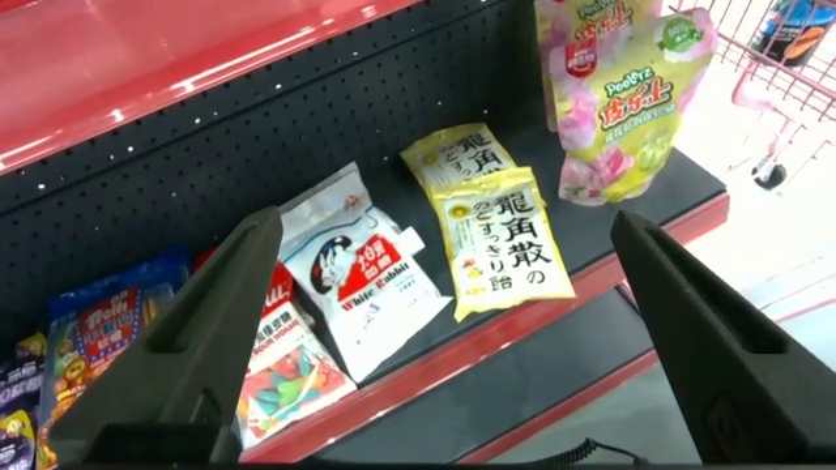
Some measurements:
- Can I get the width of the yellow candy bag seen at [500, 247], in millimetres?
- Probably around 124 millimetres.
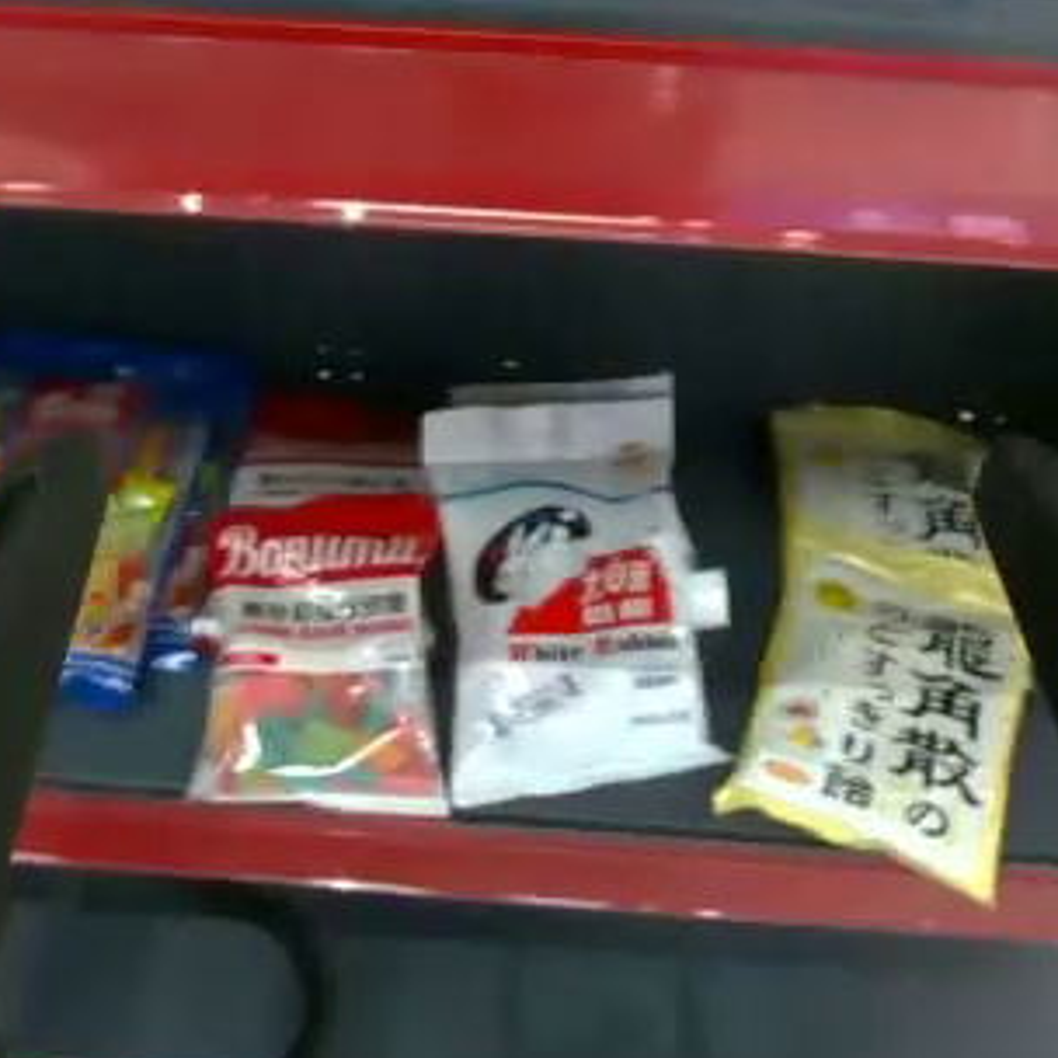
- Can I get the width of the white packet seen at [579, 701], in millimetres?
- Probably around 127 millimetres.
